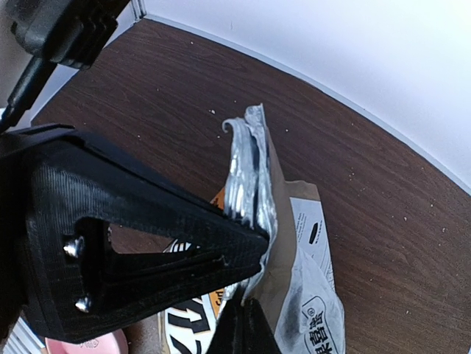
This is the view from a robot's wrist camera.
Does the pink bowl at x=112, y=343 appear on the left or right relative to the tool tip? Left
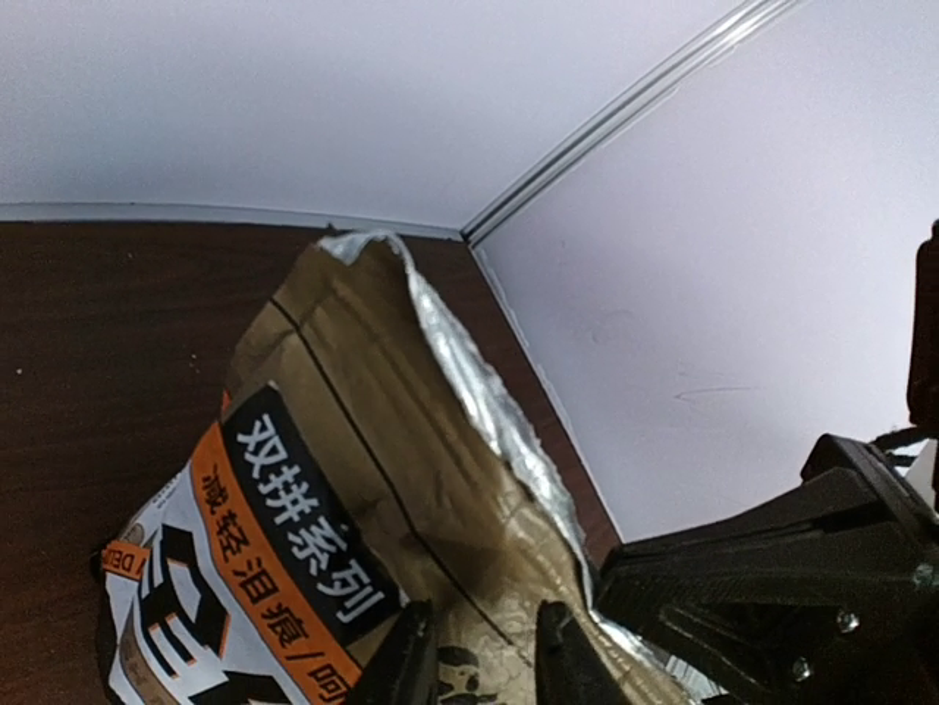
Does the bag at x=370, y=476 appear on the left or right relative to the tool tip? Left
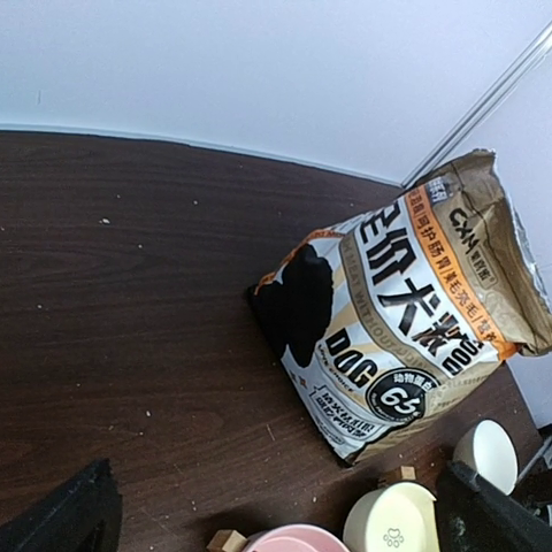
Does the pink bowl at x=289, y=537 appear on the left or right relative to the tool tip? Right
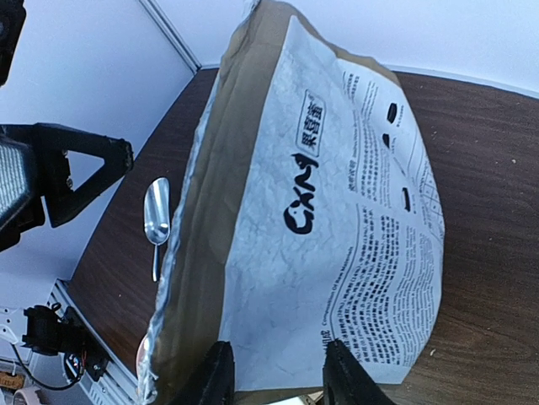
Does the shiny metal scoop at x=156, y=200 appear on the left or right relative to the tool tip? Left
